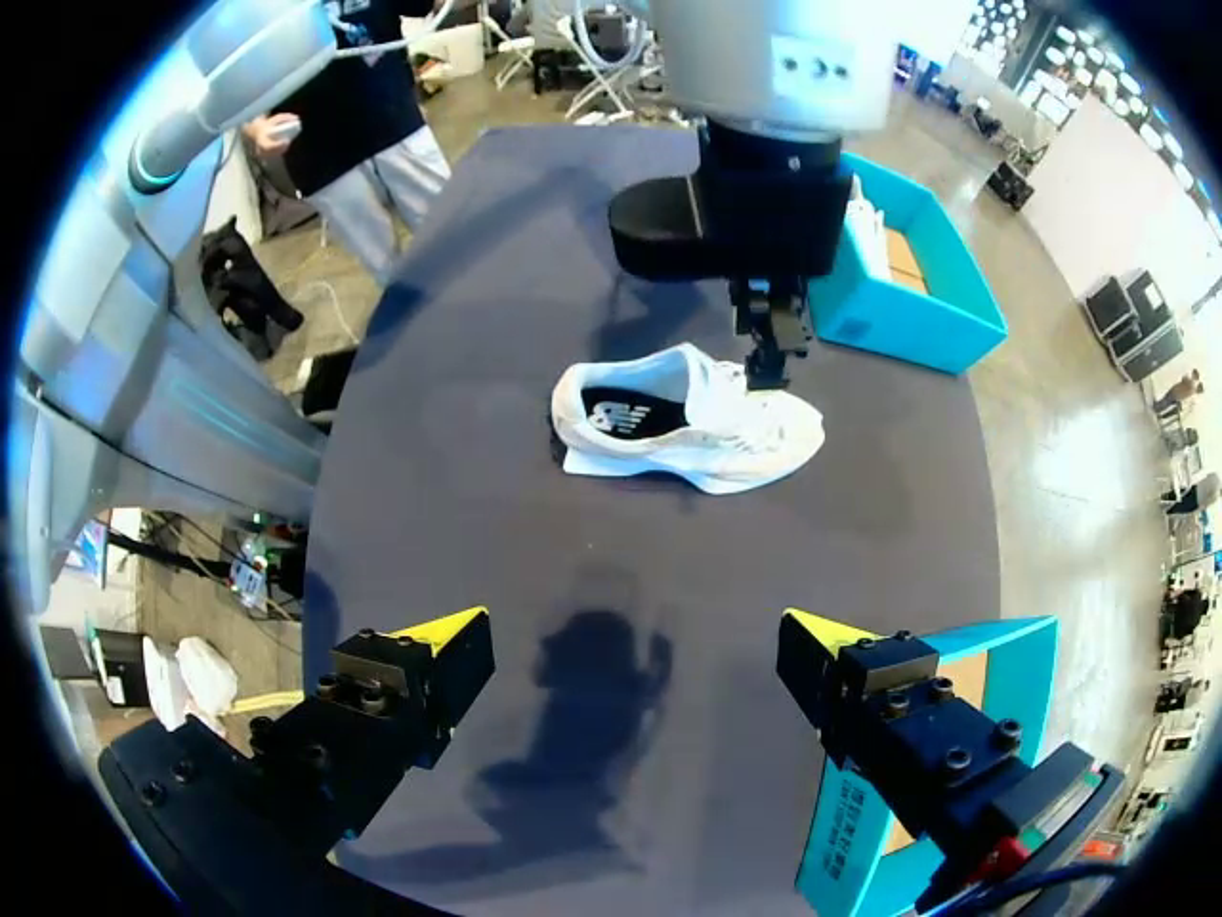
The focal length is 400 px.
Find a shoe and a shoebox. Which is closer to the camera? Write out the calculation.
Shoe: pixel (711, 428), depth ~ 34.6 cm
Shoebox: pixel (936, 316), depth ~ 39.8 cm
Compare the depths: 34.6 < 39.8
Closer: shoe
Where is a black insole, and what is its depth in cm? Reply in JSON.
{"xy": [625, 415], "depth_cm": 40.0}
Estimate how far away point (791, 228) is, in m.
0.148
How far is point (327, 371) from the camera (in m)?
0.856
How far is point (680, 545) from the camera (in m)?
0.411
